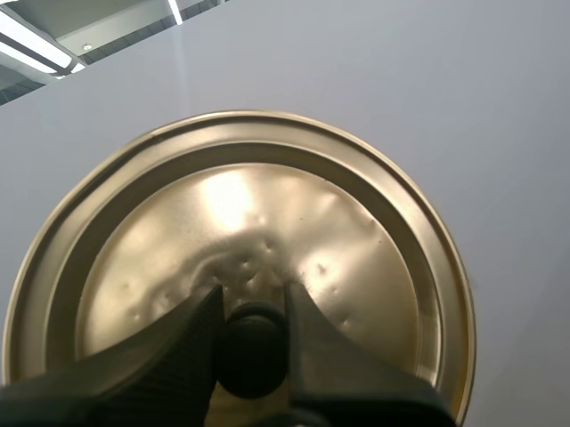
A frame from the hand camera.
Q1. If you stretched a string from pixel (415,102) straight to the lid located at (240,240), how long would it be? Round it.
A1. about 0.30 m

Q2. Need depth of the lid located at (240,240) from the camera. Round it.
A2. about 0.14 m

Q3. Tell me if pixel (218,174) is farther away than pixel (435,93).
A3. no

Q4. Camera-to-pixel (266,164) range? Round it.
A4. about 0.14 m

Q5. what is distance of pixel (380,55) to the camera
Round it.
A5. about 0.36 m

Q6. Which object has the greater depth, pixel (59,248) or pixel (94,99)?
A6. pixel (94,99)

